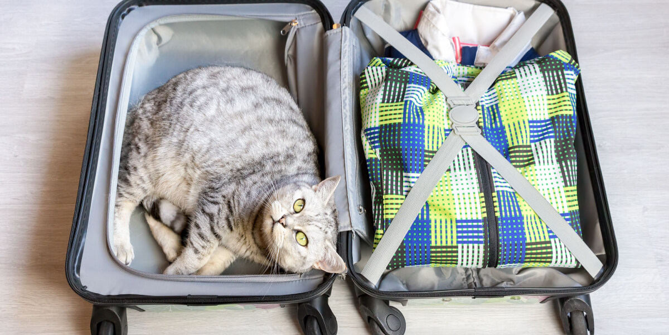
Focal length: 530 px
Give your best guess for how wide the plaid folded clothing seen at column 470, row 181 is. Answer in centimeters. 31.8 centimeters
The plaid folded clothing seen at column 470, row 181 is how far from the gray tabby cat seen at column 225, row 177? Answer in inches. 13.9 inches
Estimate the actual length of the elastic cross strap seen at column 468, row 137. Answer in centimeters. 50.2 centimeters
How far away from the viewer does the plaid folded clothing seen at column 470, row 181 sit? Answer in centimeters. 75.5 centimeters
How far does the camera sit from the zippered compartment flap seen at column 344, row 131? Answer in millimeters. 788 millimeters
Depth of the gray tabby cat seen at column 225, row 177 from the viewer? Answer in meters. 0.776 meters
